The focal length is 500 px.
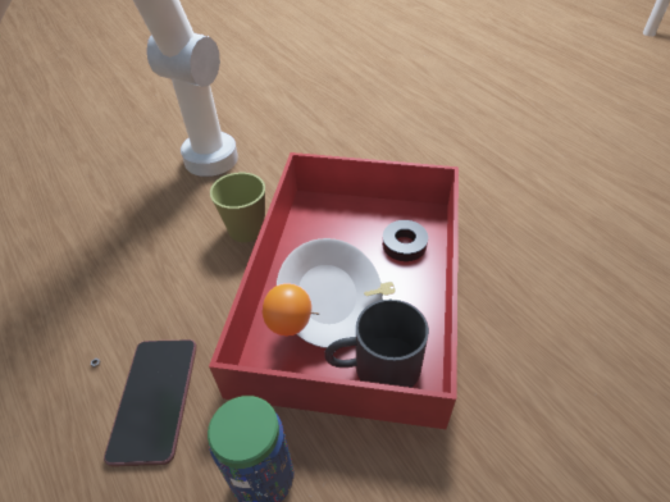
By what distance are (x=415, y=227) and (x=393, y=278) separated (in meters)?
0.092

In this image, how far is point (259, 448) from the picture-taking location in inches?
16.24

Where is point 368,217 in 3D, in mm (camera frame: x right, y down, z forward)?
(53, -53, 783)

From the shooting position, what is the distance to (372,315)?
22.94 inches

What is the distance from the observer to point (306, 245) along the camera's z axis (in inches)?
25.05

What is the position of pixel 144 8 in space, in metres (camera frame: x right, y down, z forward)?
(-0.245, -0.313, 0.658)

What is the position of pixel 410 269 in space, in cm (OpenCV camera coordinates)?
(10.8, 2.6, 70.7)

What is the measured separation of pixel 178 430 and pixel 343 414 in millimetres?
184

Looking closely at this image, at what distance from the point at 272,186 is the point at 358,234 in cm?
18.6

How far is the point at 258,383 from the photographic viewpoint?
541mm

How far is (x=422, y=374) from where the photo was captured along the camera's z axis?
59.4 cm

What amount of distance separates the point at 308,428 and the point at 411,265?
27.5cm

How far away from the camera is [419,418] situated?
1.771 feet

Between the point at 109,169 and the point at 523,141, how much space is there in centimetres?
74.4

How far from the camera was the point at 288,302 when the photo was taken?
546 millimetres

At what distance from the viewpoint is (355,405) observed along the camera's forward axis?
542 mm

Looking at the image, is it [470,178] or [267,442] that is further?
[470,178]

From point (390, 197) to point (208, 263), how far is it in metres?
0.303

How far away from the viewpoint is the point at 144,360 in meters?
0.615
